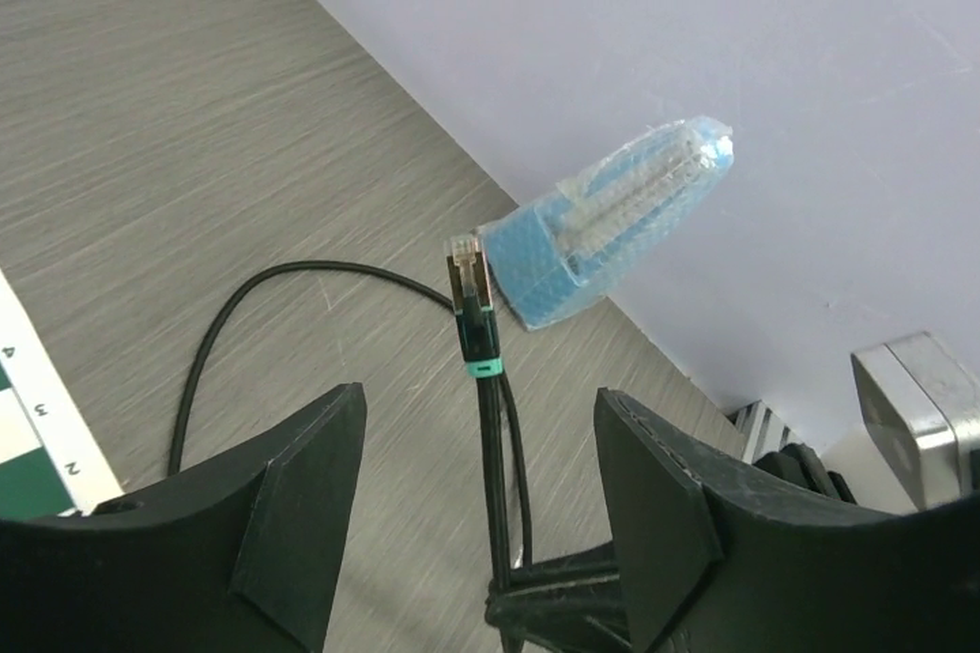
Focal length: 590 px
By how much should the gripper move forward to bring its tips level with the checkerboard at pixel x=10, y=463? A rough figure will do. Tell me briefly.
6 centimeters forward.

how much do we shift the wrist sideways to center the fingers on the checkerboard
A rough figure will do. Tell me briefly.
Roughly 24 centimeters to the left.

